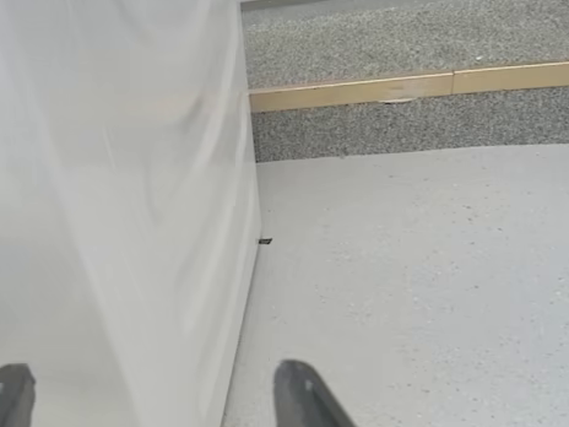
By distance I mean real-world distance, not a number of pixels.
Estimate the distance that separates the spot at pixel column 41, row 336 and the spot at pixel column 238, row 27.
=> I get 0.427 meters.
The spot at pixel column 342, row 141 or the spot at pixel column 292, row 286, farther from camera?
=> The spot at pixel column 342, row 141, by depth.
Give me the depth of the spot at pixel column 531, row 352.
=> Looks like 0.644 meters.
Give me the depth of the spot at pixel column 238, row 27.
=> Maybe 0.641 meters.
